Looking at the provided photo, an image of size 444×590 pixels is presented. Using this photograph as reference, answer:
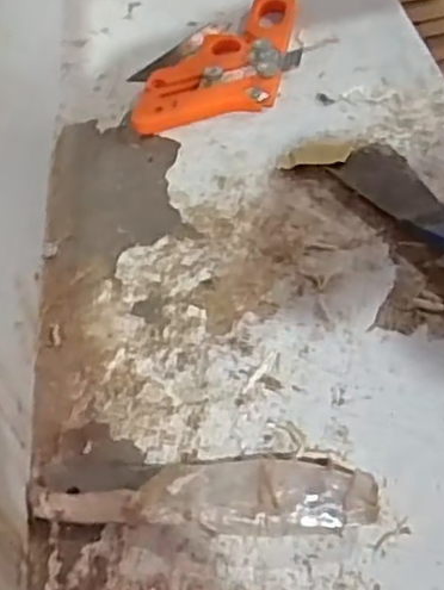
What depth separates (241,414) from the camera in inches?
14.46

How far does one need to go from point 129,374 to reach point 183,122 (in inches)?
7.83

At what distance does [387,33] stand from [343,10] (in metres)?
0.052

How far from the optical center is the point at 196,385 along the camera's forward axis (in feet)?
1.249

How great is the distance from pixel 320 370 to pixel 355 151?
161mm

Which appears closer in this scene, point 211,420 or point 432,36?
point 211,420

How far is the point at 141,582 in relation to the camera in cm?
32.8

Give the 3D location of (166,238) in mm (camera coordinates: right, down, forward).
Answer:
(-32, -33, 445)

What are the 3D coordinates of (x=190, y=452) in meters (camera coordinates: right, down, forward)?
(-0.014, 0.071, 0.360)

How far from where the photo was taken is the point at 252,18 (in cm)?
58.0

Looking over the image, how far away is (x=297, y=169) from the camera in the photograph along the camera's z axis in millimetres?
465

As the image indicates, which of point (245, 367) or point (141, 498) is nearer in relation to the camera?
point (141, 498)

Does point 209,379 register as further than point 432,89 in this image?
No

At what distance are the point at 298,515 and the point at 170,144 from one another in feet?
0.890

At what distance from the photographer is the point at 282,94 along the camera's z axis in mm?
523

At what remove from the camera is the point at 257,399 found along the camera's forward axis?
371 millimetres

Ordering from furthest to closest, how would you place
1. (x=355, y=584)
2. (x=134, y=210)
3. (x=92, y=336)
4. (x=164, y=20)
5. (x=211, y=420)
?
(x=164, y=20)
(x=134, y=210)
(x=92, y=336)
(x=211, y=420)
(x=355, y=584)

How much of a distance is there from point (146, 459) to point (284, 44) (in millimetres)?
341

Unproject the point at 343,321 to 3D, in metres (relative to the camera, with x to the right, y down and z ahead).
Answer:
(0.063, 0.013, 0.392)

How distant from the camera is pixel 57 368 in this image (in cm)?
39.7

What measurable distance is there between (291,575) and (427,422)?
0.300 feet

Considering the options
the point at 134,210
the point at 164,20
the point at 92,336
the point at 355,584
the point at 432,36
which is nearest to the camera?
the point at 355,584

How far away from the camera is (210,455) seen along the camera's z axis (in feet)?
1.172
